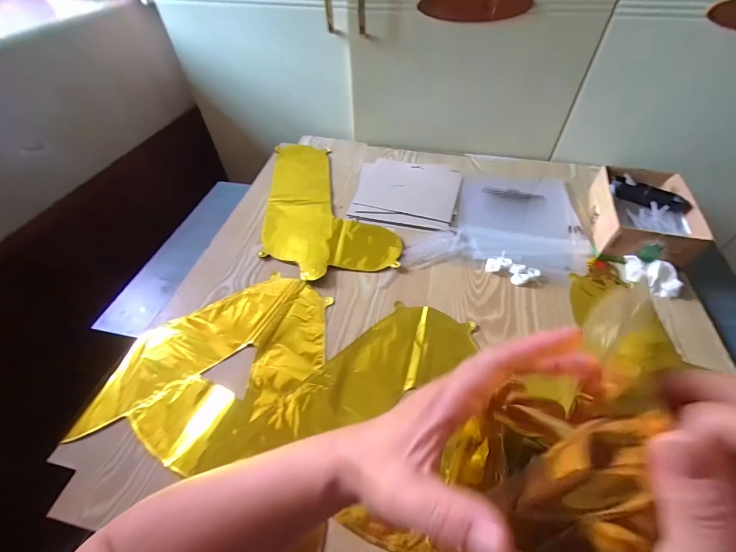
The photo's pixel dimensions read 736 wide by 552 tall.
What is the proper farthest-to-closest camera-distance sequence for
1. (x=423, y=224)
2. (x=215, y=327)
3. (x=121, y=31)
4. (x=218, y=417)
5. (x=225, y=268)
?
(x=121, y=31) → (x=423, y=224) → (x=225, y=268) → (x=215, y=327) → (x=218, y=417)

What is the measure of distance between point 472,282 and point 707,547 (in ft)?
1.402

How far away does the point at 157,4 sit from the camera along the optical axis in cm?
78.7

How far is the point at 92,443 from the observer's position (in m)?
0.390

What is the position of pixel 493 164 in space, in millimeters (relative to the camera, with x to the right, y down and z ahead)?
(290, -257, 755)

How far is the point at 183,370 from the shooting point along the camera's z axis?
44.2cm

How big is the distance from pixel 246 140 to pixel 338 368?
1.002 metres

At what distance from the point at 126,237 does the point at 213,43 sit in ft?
1.950

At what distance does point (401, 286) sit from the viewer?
0.527 m

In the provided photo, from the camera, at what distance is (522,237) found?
0.596 m

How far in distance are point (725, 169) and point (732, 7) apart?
35.9cm

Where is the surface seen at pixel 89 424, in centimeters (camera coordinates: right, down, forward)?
(-33.7, 17.9, 39.6)

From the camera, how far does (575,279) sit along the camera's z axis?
517 mm

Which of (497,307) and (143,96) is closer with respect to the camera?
(497,307)

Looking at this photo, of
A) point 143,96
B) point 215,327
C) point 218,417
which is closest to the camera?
point 218,417

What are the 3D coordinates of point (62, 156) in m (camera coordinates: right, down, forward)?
(-0.810, -0.317, 0.870)

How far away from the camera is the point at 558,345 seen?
0.167 m

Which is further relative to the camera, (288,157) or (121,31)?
(121,31)

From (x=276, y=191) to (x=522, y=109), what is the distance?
562mm

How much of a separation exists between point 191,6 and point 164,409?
0.978m

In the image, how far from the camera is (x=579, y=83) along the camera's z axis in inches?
25.66

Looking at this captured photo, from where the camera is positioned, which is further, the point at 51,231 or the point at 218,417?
the point at 51,231

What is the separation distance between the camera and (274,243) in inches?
23.21
